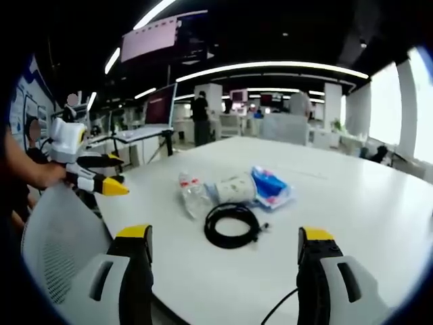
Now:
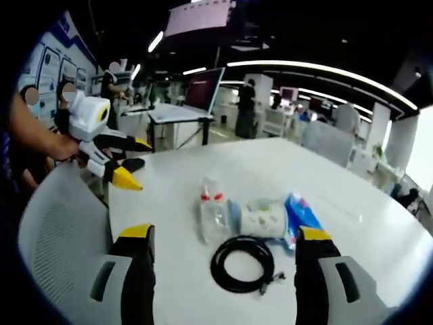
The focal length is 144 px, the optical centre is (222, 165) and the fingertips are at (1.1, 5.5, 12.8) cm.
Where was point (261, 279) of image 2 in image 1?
[250, 231]
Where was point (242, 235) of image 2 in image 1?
[222, 203]
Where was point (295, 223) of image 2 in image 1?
[264, 187]
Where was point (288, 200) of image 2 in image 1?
[253, 171]
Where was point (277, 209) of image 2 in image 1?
[243, 176]
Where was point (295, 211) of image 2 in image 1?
[261, 179]
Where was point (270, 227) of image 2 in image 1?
[242, 189]
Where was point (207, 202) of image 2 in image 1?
[187, 187]
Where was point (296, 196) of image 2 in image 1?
[259, 168]
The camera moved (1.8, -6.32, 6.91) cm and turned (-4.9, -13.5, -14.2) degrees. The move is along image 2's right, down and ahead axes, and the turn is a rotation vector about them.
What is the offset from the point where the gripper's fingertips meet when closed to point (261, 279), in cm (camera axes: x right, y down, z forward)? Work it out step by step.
Match in image 1: (250, 231)
Lens distortion: too large to triangulate
Estimated depth: about 16.9 cm
Right of the camera: about 6.2 cm
Down from the camera: about 18.2 cm
Offset = (right, down, depth) - fingertips = (6.2, 18.2, 16.9) - (1.1, 5.5, 12.8) = (5.1, 12.7, 4.1) cm
Would the fingertips close on that exact spot? no
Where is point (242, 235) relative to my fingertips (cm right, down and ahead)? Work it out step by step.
Match in image 1: (222, 203)
Lens distortion: too large to triangulate
Estimated depth: about 23.6 cm
Right of the camera: about 3.6 cm
Down from the camera: about 12.7 cm
Offset = (right, down, depth) - fingertips = (3.6, 12.7, 23.6) - (1.1, 5.5, 12.8) = (2.5, 7.2, 10.8) cm
Would the fingertips close on that exact spot? no
